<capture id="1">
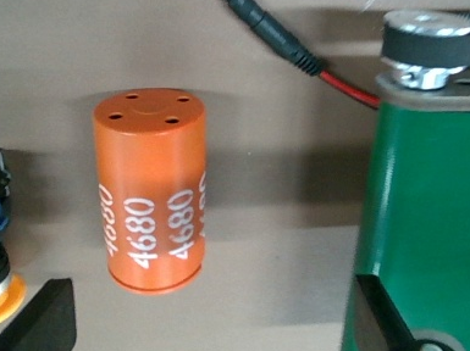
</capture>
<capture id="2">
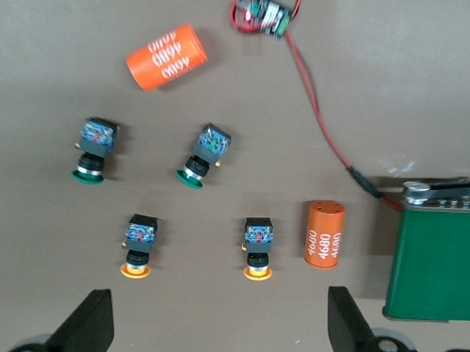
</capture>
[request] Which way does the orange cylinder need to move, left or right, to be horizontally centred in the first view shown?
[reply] Right.
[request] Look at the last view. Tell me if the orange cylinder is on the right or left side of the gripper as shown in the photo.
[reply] Right.
